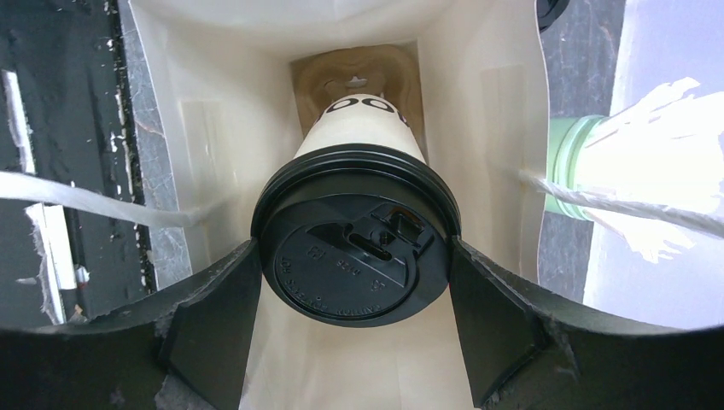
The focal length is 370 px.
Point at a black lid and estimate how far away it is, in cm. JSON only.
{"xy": [355, 222], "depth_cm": 13.1}
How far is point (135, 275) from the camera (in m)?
0.321
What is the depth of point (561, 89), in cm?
55.0
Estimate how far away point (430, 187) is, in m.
0.135
